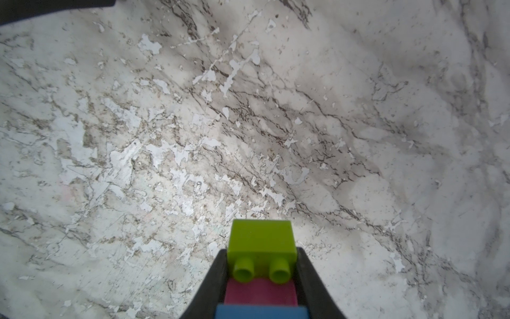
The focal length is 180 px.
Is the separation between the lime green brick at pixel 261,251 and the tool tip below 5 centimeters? Yes.
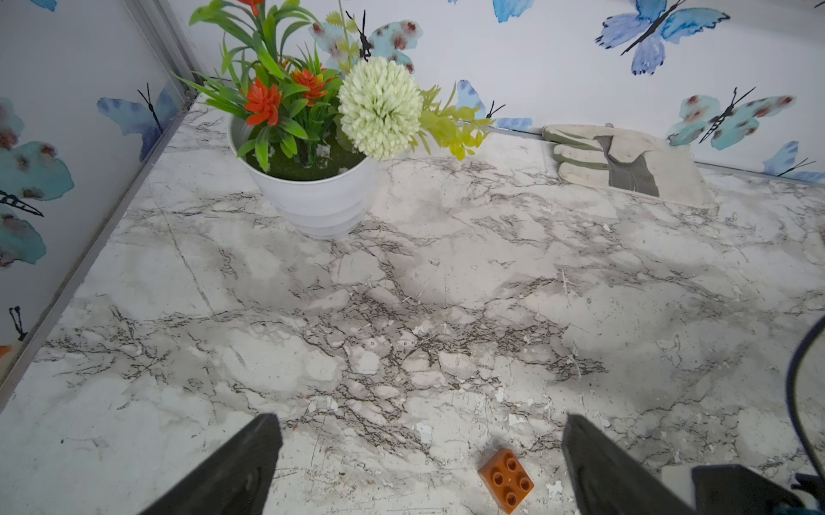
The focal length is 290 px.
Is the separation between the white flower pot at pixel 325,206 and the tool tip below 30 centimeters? Yes.
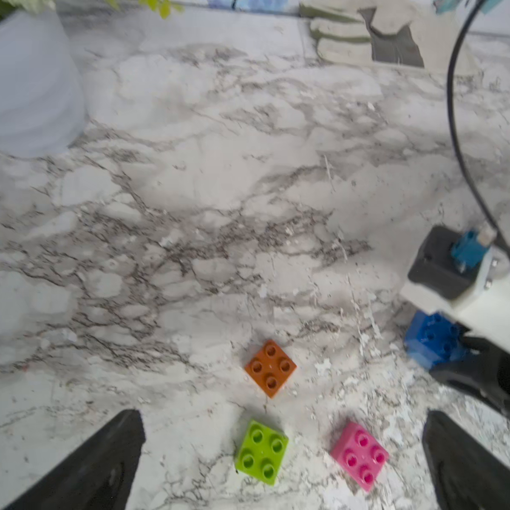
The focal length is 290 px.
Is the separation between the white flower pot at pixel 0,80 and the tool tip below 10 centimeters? No.
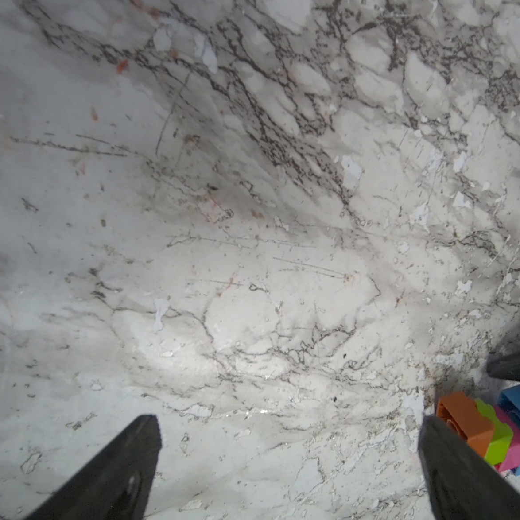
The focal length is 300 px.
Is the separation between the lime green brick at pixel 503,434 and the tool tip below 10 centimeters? No.
